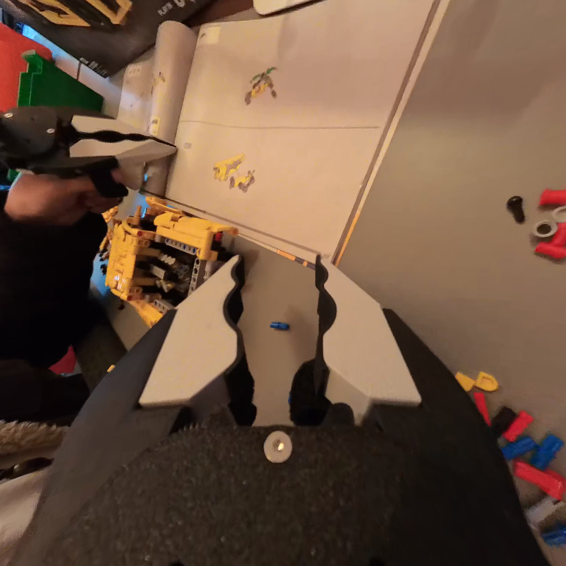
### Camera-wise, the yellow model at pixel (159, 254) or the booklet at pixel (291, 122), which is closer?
The booklet.

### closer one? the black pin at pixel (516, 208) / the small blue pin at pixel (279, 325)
The black pin.

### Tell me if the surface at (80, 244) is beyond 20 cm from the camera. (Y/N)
Y.

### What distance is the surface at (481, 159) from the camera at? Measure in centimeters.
Approximately 12.6 cm.

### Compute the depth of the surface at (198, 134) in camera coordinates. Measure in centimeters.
Approximately 26.7 cm.

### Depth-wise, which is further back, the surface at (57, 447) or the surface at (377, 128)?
The surface at (57, 447).

